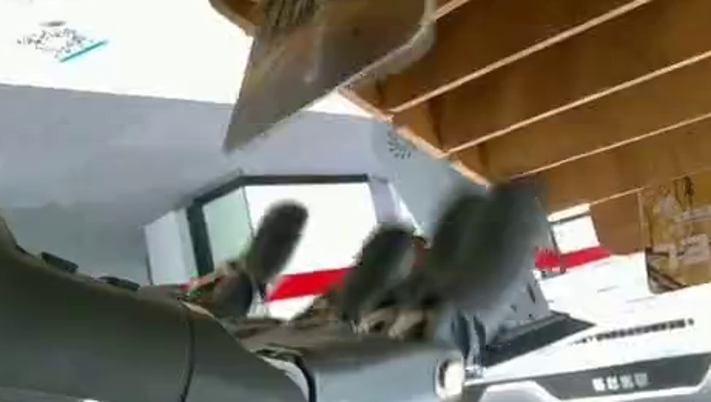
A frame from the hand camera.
Q: The point at column 628, row 177 is it farther from camera than the point at column 583, row 56? Answer yes or no.
A: yes
Q: Calculate the distance from the point at column 264, row 99 to the point at column 628, row 177.
A: About 13.3 cm.
Q: Which is the more faraway one, the point at column 264, row 99 or the point at column 690, row 245?
A: The point at column 690, row 245 sits farther back.
Q: which is deeper the point at column 318, row 230 or the point at column 665, row 270
A: The farther one is the point at column 318, row 230.
Q: What's the distance to the point at column 662, row 42 from the camera position?
A: I'd say 15.9 cm.
